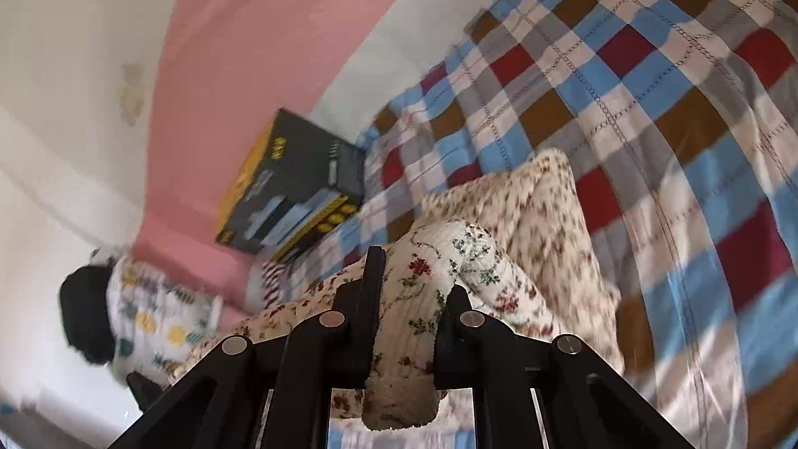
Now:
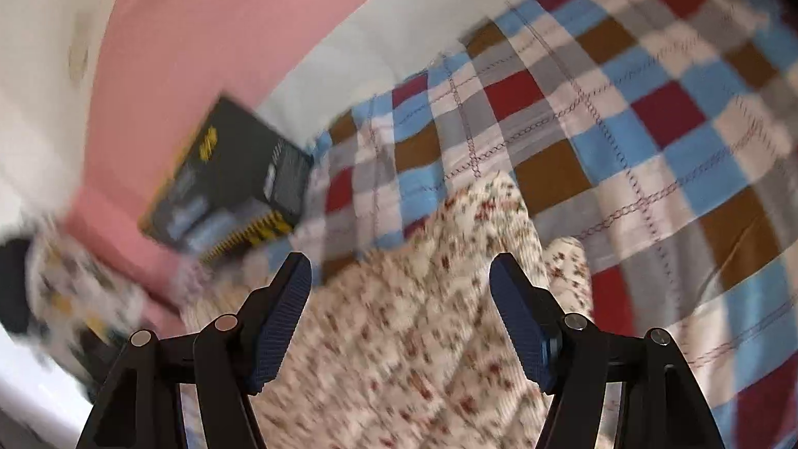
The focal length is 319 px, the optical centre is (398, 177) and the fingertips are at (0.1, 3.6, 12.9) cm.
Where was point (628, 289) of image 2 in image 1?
[609, 178]
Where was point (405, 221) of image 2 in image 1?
[447, 174]
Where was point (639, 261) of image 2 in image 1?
[614, 159]
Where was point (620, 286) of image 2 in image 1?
[603, 178]
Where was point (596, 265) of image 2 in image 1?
[582, 169]
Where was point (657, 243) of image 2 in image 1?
[626, 144]
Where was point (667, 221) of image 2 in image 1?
[631, 127]
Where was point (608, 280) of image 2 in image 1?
[593, 178]
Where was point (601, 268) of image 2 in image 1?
[587, 170]
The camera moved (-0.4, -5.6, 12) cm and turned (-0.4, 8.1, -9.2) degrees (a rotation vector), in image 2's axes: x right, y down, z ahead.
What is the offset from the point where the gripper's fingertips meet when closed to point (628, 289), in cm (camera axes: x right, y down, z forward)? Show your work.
In image 1: (609, 178)
Lens distortion: too large to triangulate
Depth by eye ≈ 19.1 cm
Right of the camera ≈ 18.2 cm
Down from the camera ≈ 8.8 cm
From the fingertips = (right, down, depth) − fingertips = (18.2, 8.8, 19.1) − (0.1, 3.6, 12.9) = (18.1, 5.2, 6.2) cm
Between the fingers? no
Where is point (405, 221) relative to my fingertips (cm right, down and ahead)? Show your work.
In image 1: (447, 174)
Lens distortion: small
With the camera's turn undone = (447, 174) rotated by (0.4, -8.1, 9.2) degrees = (402, 176)
Shift in y = 176 − 221 = -45 px
Pixels from centre = 176 − 177 = -1 px
Depth = (focal length × move down − pixels from centre × move ahead) ÷ shift = (319 × (-5.6) − (-1) × 12) ÷ (-45) = (-1786.4 − (-12)) ÷ (-45) = -1774.4 ÷ (-45) = 39.4 cm
Right of the camera = (x − centre x) × depth ÷ focal length = (405 − 398) × 39.4 ÷ 319 = 0.9 cm
Down from the camera = (y − centre y) × depth ÷ focal length = (221 − 177) × 39.4 ÷ 319 = 5.4 cm
From the fingertips = (right, down, depth) − fingertips = (0.9, 5.4, 39.4) − (0.1, 3.6, 12.9) = (0.8, 1.8, 26.5) cm
Between the fingers? no
